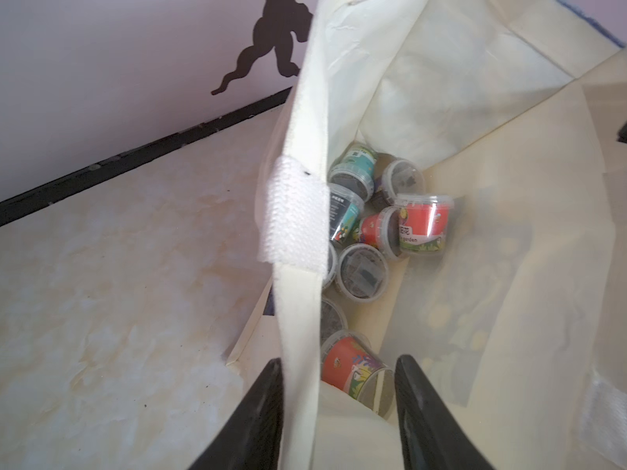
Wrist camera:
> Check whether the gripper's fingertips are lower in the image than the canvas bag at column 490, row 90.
Yes.
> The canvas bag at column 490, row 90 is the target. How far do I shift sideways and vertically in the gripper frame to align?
14.7 cm to the right, then 8.3 cm up.
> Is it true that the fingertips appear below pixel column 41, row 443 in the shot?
No.
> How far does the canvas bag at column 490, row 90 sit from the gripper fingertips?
Roughly 27.6 cm.
